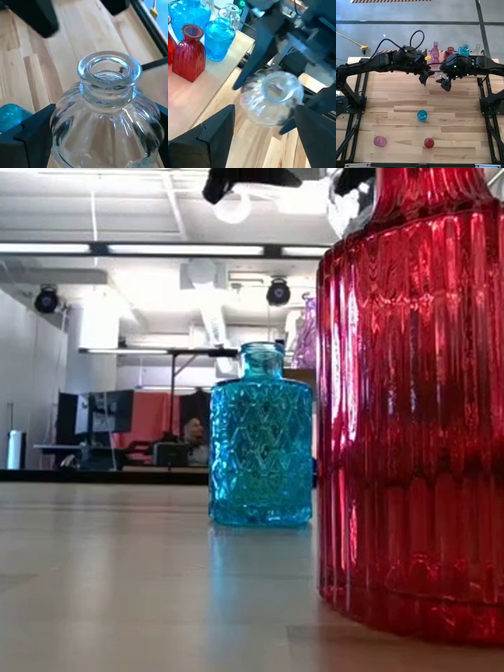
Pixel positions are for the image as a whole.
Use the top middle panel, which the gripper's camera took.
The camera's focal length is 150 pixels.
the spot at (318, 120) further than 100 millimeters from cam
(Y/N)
N.

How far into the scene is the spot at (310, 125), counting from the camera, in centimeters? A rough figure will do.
~8 centimeters.

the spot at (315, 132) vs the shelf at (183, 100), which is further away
The shelf at (183, 100).

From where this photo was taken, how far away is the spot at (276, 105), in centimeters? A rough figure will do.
~13 centimeters.

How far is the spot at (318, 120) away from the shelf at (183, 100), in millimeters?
~279 millimeters.

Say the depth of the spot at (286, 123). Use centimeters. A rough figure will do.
~15 centimeters.

